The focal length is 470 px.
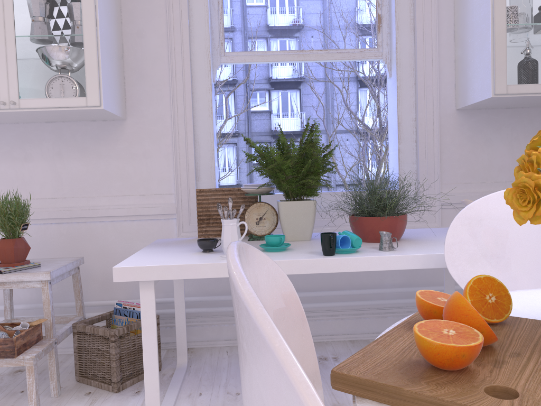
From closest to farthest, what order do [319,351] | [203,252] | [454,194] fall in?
[203,252]
[319,351]
[454,194]

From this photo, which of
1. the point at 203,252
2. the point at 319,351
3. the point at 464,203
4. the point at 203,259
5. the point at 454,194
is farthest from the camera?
the point at 454,194

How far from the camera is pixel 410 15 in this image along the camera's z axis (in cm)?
258

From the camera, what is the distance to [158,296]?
2.57 m

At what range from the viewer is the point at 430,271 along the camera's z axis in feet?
8.59

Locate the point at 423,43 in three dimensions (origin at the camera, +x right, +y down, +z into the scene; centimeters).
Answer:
(84, -87, 255)

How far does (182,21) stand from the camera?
2.50m

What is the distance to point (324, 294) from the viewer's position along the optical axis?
253 centimetres

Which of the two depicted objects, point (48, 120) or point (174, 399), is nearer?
point (174, 399)

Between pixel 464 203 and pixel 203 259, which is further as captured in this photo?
pixel 464 203

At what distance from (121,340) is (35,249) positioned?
0.86m

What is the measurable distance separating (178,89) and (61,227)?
97 centimetres

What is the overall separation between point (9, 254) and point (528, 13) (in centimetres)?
257

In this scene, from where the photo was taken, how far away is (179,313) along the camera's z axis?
7.36 ft

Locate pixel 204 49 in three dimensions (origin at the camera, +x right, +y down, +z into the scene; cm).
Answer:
(-36, -83, 255)

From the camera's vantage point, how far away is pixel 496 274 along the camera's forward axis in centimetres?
137

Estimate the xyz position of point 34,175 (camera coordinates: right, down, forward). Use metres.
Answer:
(-1.27, -0.15, 2.51)

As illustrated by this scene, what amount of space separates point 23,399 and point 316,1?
8.08 feet

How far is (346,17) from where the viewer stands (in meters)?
2.68

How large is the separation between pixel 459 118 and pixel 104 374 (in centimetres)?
221

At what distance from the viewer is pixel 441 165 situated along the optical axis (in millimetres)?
2591

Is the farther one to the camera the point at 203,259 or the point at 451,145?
the point at 451,145

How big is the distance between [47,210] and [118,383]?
3.39 feet
